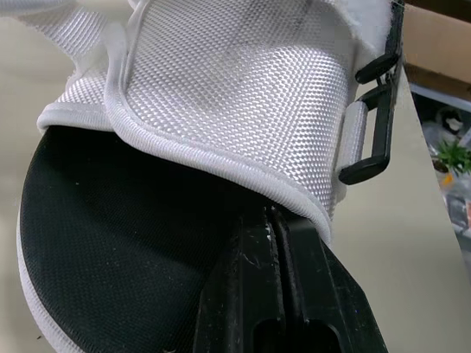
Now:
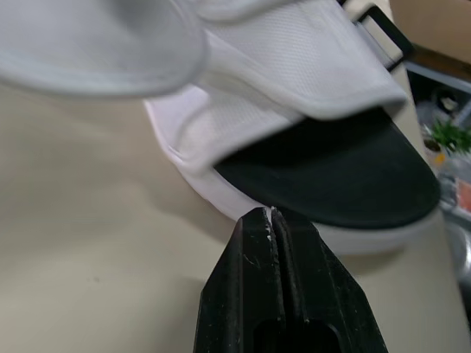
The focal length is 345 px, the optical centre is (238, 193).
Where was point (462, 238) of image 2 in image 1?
out of view
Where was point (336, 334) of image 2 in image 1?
on the gripper
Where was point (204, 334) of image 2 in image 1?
on the gripper
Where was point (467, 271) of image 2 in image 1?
out of view
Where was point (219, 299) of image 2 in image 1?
on the gripper
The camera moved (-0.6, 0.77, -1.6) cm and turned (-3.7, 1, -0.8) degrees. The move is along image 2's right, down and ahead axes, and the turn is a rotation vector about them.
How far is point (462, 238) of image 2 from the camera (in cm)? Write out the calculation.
Match in image 1: out of view, so can't triangulate
Depth ≈ 32.4 cm
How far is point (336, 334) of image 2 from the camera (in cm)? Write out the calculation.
Match in image 1: it moves with the camera, so can't triangulate
Depth ≈ 5.6 cm
